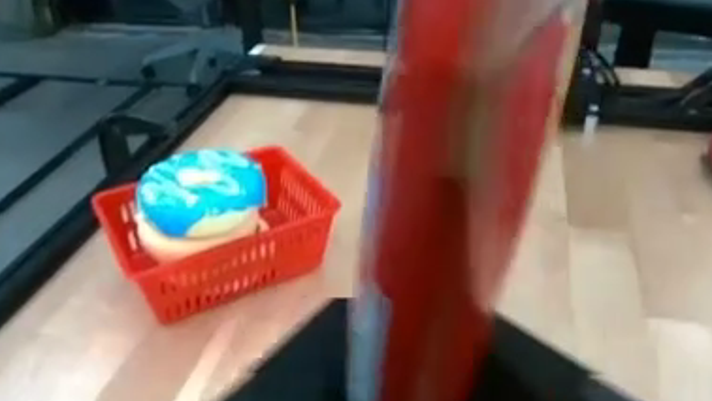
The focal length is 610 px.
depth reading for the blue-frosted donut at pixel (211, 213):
0.38 m
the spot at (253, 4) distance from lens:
2.40 m
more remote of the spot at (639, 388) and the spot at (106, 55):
The spot at (106, 55)
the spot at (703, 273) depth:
0.45 m
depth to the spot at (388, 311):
0.07 m
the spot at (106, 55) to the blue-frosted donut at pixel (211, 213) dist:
3.35 m
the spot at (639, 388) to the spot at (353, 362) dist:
0.35 m
